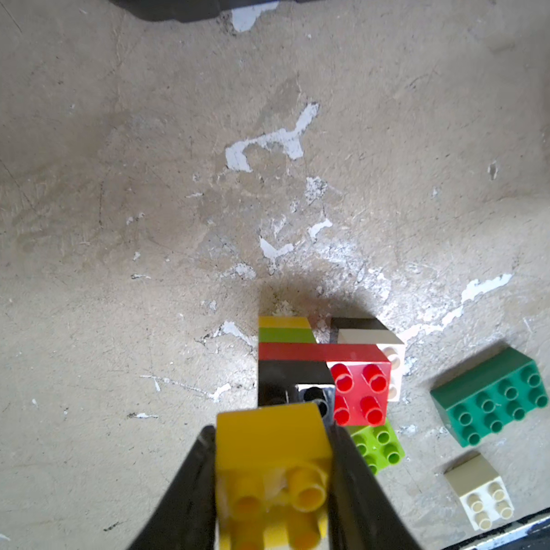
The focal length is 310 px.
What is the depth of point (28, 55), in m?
0.164
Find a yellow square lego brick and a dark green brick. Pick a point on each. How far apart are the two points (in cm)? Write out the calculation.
Yellow square lego brick: pixel (266, 321), depth ≈ 18.7 cm
Dark green brick: pixel (489, 398), depth ≈ 19.4 cm
Gap across the image ≈ 14.8 cm
Depth gap = 19.4 - 18.7 = 0.7 cm
Distance = √(gap across the image² + depth gap²) = √(14.8² + 0.7²) = 14.8 cm
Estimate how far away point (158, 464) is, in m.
0.213
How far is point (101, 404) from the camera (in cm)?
20.2
